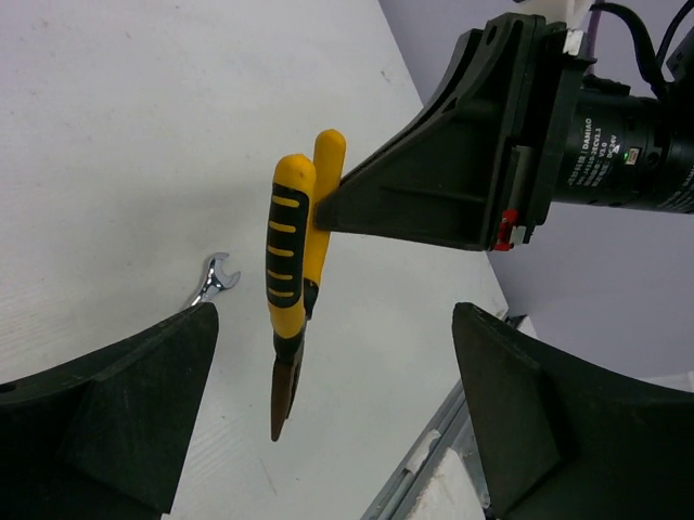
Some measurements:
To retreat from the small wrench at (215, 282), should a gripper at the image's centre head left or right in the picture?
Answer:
right
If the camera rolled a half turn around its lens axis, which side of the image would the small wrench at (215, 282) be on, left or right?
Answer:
right
